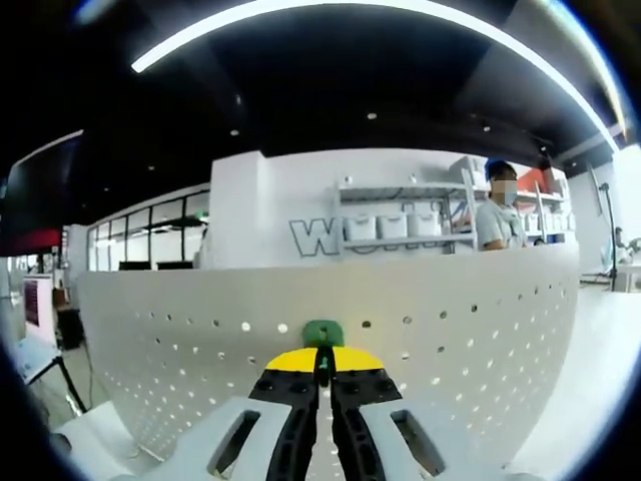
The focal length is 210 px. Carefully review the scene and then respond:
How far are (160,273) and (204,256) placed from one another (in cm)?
251.6

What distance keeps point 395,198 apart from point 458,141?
1347mm

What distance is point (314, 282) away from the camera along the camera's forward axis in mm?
123

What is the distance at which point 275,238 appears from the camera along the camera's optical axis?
265.6 centimetres

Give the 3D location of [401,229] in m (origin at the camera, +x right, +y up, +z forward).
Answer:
(0.744, 0.175, 1.961)

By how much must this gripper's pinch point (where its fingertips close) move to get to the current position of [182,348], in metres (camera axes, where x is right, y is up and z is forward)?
(-0.125, -0.025, 0.001)

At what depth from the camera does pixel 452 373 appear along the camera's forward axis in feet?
0.367

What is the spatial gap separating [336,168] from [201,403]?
2.782m

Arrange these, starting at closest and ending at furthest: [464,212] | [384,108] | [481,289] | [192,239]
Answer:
[481,289], [384,108], [464,212], [192,239]

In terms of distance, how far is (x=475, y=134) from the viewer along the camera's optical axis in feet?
6.657

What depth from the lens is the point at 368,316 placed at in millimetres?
119

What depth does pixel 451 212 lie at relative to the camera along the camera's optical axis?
7.914 ft

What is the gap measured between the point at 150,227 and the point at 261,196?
294.9 centimetres

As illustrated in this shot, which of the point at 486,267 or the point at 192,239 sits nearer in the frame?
the point at 486,267

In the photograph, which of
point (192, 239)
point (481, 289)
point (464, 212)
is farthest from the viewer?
point (192, 239)

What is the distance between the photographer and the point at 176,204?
331.1cm

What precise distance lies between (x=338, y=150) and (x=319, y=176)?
1.493 ft

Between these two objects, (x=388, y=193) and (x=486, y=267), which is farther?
(x=388, y=193)

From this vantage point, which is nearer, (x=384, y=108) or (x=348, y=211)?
(x=384, y=108)

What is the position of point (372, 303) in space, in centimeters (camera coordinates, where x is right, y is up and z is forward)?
(2.8, -3.2, 11.9)

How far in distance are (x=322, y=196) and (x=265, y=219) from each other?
76.9 centimetres

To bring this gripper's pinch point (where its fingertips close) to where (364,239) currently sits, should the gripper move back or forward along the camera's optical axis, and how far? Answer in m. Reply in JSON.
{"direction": "forward", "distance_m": 1.851}

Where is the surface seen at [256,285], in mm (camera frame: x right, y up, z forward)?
(-42, -23, 126)

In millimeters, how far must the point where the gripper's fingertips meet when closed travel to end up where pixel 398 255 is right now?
2579

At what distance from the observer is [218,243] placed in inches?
95.97

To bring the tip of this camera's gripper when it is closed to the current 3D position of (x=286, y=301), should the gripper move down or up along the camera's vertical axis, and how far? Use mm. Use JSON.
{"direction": "up", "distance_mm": 23}

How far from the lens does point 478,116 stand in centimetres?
168.6
